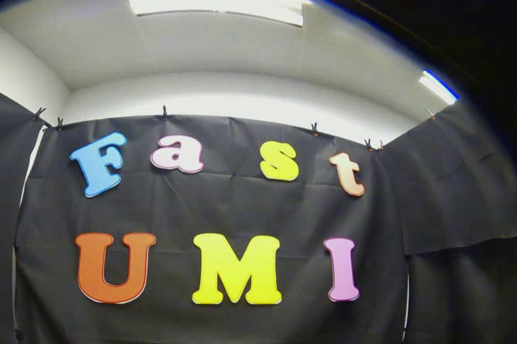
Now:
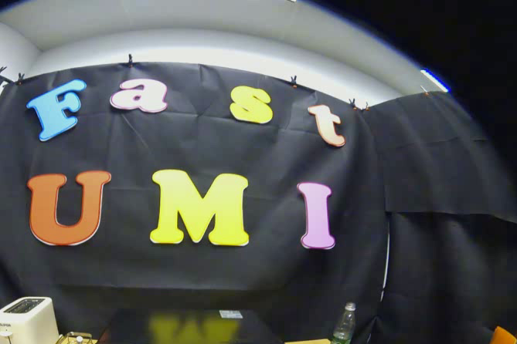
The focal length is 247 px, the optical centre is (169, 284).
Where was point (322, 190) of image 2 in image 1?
[346, 244]
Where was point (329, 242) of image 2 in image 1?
[354, 293]
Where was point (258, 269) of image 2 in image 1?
[290, 324]
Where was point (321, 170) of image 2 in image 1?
[345, 224]
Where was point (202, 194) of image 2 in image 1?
[239, 257]
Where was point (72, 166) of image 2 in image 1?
[118, 227]
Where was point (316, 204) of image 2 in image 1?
[341, 258]
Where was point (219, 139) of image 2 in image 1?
[252, 200]
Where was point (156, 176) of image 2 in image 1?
[197, 239]
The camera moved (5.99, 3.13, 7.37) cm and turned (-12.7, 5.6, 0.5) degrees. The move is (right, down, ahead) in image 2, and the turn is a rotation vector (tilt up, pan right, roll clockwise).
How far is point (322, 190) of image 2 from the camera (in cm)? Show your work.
Match in image 1: (346, 244)
Lens distortion: too large to triangulate
Estimated depth ≈ 74.8 cm
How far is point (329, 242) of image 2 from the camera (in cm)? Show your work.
Match in image 1: (354, 293)
Lens distortion: too large to triangulate
Estimated depth ≈ 78.0 cm
